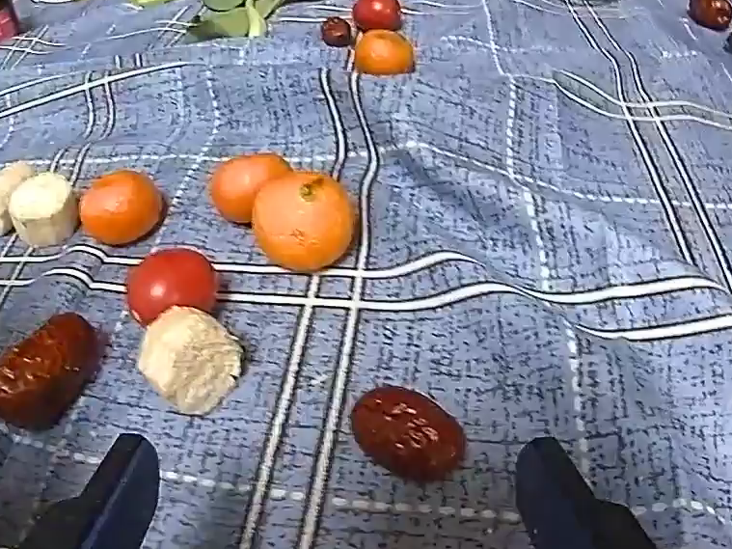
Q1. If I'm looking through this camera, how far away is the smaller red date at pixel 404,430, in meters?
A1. 0.145 meters

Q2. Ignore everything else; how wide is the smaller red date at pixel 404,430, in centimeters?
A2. 2.1 centimeters

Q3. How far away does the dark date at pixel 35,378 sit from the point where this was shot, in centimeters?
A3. 16.7 centimeters

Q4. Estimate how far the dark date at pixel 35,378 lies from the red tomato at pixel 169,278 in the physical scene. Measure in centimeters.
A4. 5.4 centimeters

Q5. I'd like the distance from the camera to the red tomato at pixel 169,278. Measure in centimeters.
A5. 18.7 centimeters

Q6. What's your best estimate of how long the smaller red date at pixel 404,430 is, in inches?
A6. 1.2 inches

